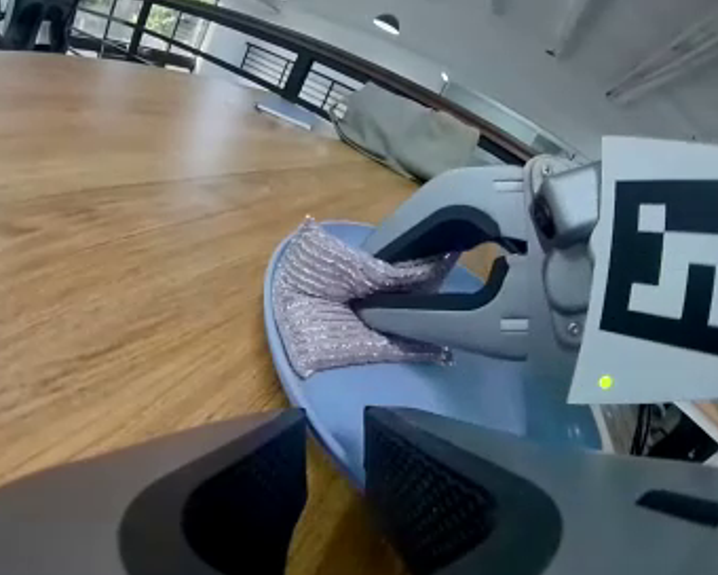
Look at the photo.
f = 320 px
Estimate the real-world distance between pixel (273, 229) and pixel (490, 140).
Approximately 33.2 inches.
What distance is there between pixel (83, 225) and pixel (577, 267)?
Roughly 10.3 inches in a straight line.
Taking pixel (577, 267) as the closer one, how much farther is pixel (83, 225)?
1.6 inches, approximately.
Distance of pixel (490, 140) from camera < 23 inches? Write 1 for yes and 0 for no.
0
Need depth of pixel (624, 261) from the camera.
Roughly 3.5 inches.
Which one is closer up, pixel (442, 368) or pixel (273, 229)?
The nearer one is pixel (442, 368).
